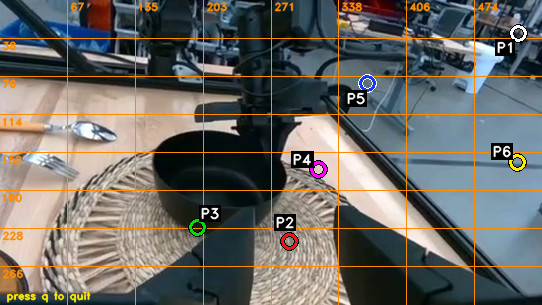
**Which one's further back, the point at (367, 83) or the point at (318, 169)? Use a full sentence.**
Of the point at (367, 83) and the point at (318, 169), the one farther from the camera is the point at (367, 83).

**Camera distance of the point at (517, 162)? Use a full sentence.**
The point at (517, 162) is at a depth of 3098 mm.

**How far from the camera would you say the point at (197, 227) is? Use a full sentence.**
Measured from the camera, the point at (197, 227) is 381 mm away.

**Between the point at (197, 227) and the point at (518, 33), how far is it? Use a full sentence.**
The Euclidean distance from the point at (518, 33) to the point at (197, 227) measures 6170 mm.

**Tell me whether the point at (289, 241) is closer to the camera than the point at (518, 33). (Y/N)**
Y

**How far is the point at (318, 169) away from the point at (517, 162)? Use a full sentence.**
The direct distance between the point at (318, 169) and the point at (517, 162) works out to 3255 mm.

